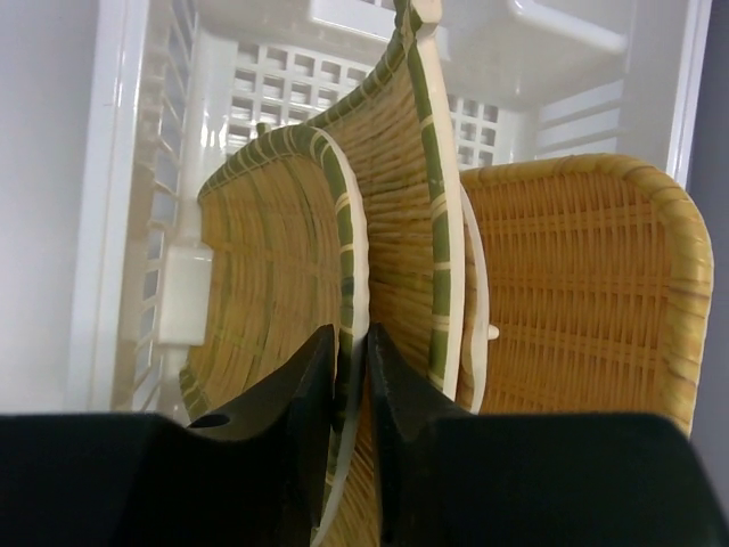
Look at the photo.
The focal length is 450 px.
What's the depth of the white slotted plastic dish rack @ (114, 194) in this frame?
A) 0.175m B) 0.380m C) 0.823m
A

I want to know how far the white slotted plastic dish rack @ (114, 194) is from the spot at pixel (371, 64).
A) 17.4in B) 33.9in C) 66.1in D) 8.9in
D

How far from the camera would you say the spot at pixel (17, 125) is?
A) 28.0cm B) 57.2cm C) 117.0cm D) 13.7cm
A

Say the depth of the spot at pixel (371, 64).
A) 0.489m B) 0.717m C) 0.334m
C

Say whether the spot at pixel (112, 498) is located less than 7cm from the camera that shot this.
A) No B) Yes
B

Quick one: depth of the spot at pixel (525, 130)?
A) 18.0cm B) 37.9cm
B

